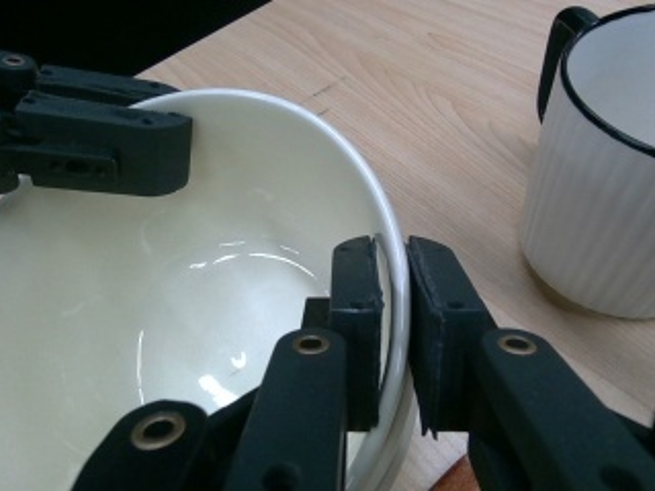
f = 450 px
Q1. Tell me the distance from the camera to the spot at pixel (619,125). Use m. Just the number.
A1. 0.182

Q2. So how far away from us is the spot at pixel (496,238) in this picture, in m? Just the number.
A2. 0.224

Q3. Checking: how far is the spot at pixel (242,127) from my camera right now, in m? Just the number.
A3. 0.127

